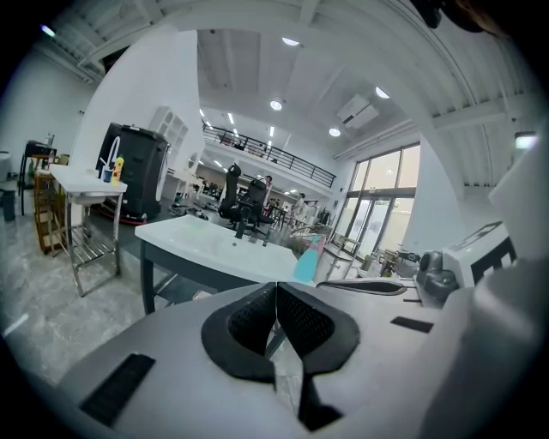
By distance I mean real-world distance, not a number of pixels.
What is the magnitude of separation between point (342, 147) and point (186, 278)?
8183mm

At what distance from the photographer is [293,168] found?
657.2 centimetres

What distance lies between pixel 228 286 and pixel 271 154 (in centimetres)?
703.7

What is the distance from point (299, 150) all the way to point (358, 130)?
3.17 m

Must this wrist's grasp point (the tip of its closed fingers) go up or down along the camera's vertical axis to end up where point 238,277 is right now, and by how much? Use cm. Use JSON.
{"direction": "down", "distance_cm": 14.4}

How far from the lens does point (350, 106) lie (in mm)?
3443

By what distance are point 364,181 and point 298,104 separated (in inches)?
180.68

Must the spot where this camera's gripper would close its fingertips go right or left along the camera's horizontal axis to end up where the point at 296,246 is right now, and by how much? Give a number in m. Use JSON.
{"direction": "right", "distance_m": 0.439}

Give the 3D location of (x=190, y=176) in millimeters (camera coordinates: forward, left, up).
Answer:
(3276, 2475, 1231)

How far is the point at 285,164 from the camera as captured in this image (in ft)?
21.45

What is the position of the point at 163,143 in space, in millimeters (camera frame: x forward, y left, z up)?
(1084, 1281, 860)

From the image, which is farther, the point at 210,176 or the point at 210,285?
the point at 210,176

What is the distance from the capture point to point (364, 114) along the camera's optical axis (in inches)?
132.49

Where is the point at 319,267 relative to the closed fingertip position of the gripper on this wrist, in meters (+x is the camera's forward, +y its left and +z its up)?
(2.095, -0.800, -0.836)

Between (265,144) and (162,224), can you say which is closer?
(162,224)

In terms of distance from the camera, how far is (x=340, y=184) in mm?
6186

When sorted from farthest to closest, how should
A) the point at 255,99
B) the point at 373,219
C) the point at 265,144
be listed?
the point at 265,144
the point at 255,99
the point at 373,219

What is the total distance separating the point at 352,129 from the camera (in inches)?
191.38

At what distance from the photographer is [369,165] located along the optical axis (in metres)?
4.88

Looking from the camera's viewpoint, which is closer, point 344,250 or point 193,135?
point 193,135

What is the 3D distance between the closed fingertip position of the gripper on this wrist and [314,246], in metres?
0.41

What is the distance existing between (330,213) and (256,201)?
4.86m

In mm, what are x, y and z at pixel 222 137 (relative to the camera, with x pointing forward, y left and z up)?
(5842, 2736, 4225)

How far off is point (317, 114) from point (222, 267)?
7008 mm

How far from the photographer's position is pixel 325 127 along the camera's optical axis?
5.38 m

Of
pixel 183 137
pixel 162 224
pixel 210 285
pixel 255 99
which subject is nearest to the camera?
pixel 210 285

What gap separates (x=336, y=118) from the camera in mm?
4668
